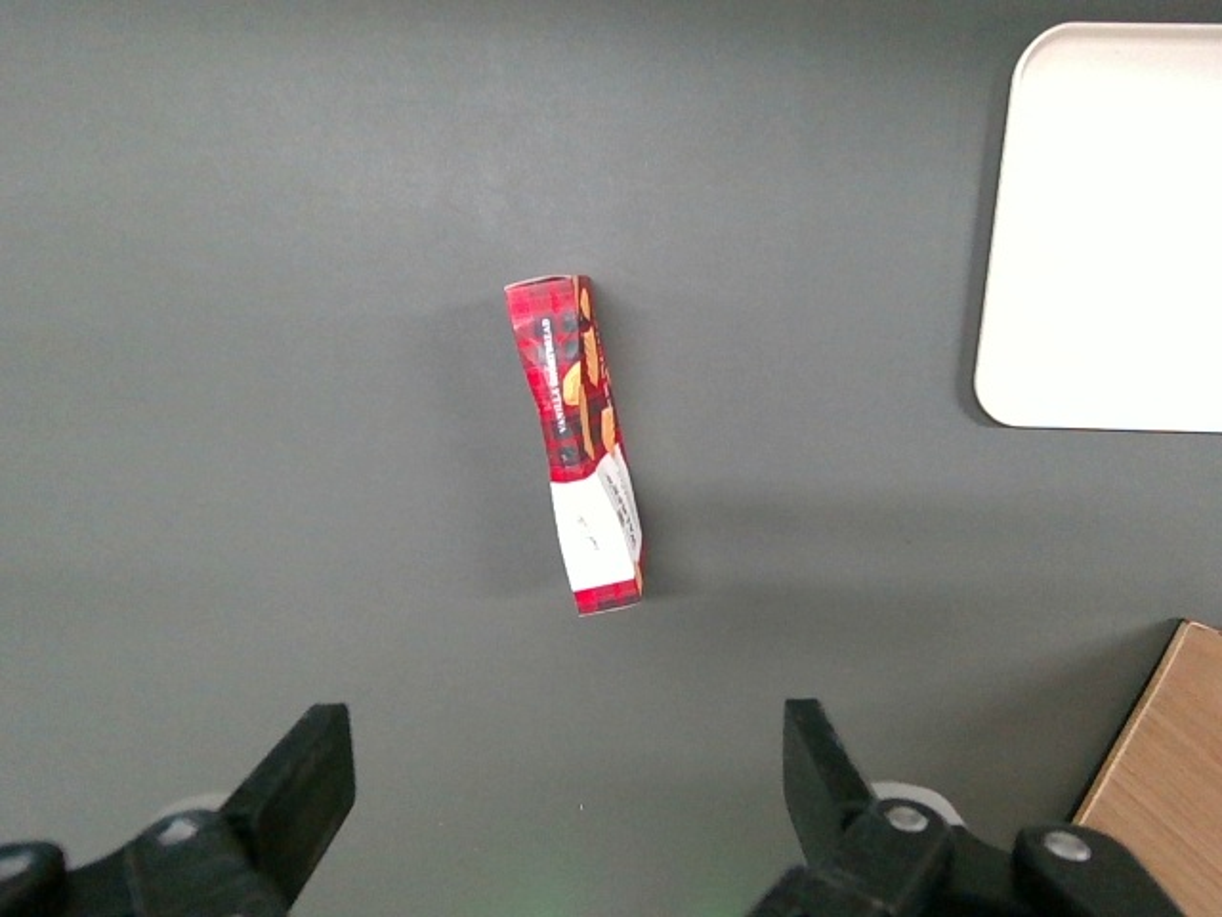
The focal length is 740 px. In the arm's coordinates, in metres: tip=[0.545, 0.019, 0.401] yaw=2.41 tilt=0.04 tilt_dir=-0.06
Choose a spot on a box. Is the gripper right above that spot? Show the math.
Box: pixel (575, 444)
Going straight down, the gripper lands at: (610, 447)
Gap right in the image ≈ -0.018 m
Gap up in the image ≈ 0.012 m
Image right, in the arm's axes = (cos(yaw), sin(yaw)) = (cos(2.41), sin(2.41)) = (-0.744, 0.668)
Image up, in the arm's axes = (-sin(yaw), cos(yaw)) = (-0.668, -0.744)
Move = gap right · image right + gap up · image up = -0.018 · (-0.744, 0.668) + 0.012 · (-0.668, -0.744) = (0.005, -0.021) m
Goal = tip + move = (0.545, 0.019) + (0.005, -0.021) = (0.550, -0.002) m
Length of the move = √(0.005² + (-0.021)²) = 0.022 m
Lined up (within 0.02 m)? 0.022 ≥ 0.02, so no
